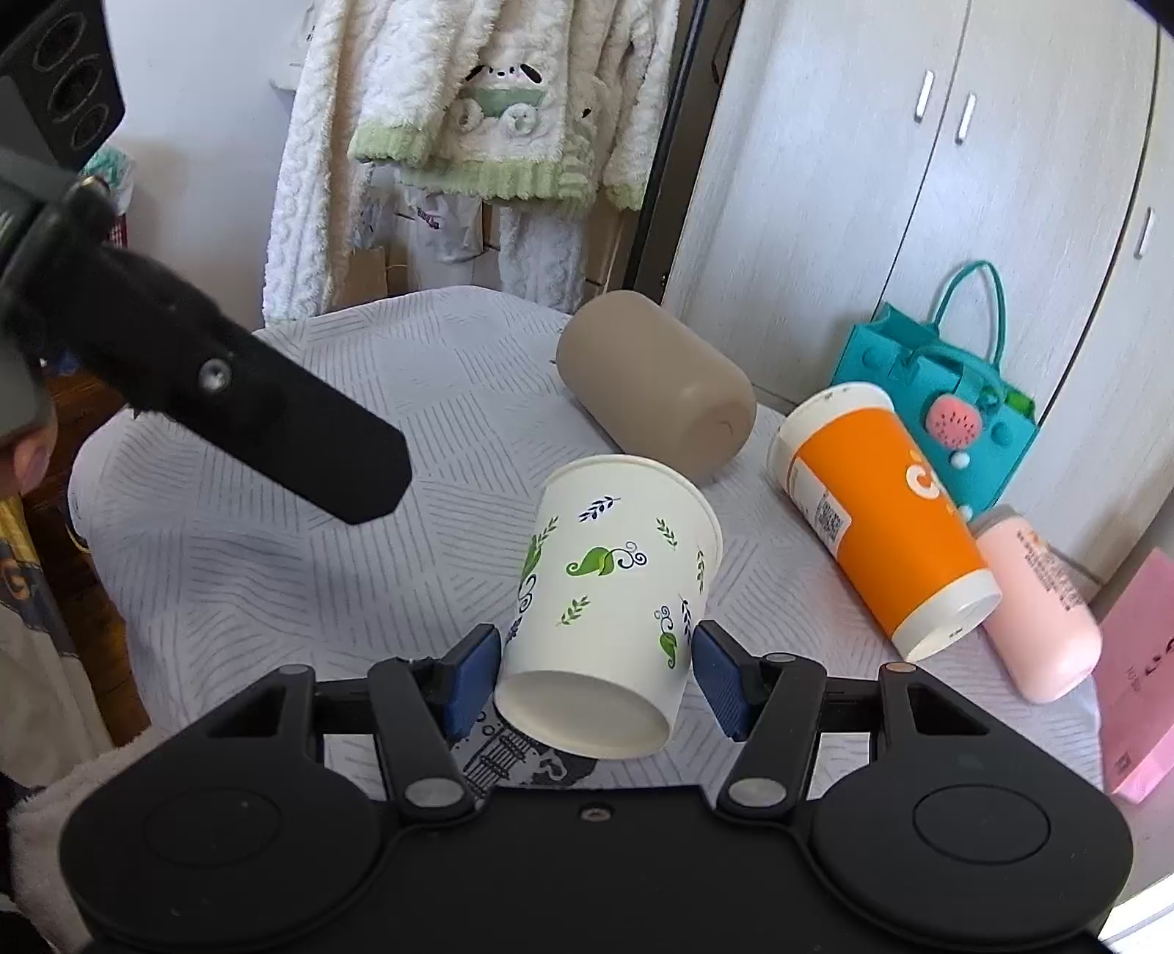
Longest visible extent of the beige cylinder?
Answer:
Approximately 4.7in
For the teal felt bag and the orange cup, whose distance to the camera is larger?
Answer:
The teal felt bag
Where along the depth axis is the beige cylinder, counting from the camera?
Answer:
Approximately 10.2in
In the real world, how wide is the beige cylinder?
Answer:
Approximately 2.8in
